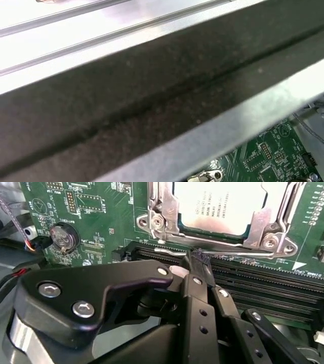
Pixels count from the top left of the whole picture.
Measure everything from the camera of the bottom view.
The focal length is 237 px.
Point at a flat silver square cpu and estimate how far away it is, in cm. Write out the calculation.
Pixel: (221, 192)
Edges: (175, 183), (262, 198)
Size in pixels = √((262 − 175)² + (198 − 183)²) = 88 px
Physical size ≈ 4.7 cm
Distance from the camera = focal length × physical size / size in pixels = 237 × 4.7 / 88 = 12.7 cm
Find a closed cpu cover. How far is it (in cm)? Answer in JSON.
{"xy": [277, 197], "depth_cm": 12.1}
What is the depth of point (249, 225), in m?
0.133
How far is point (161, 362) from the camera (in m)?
0.072
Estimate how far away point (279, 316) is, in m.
0.169
